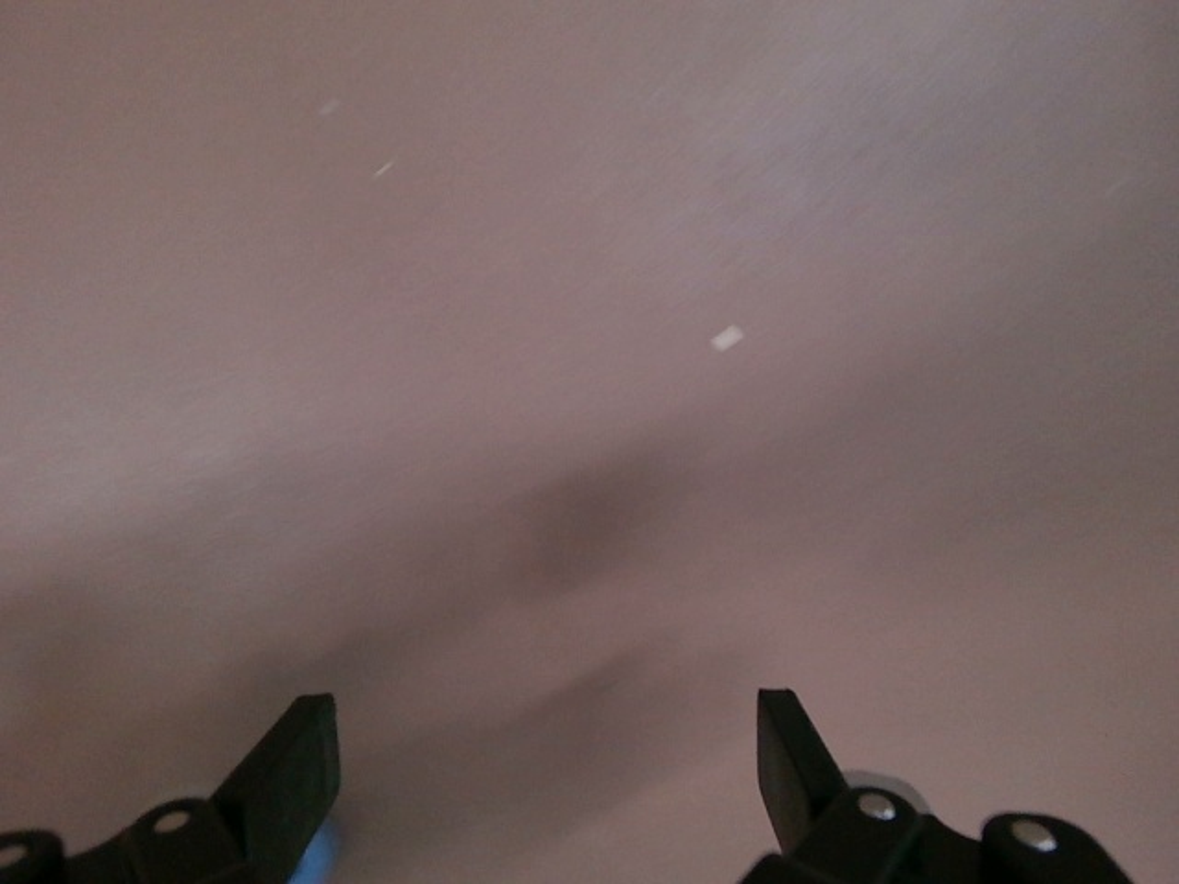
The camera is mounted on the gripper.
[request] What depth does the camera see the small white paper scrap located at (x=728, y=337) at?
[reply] Approx. 0.206 meters.
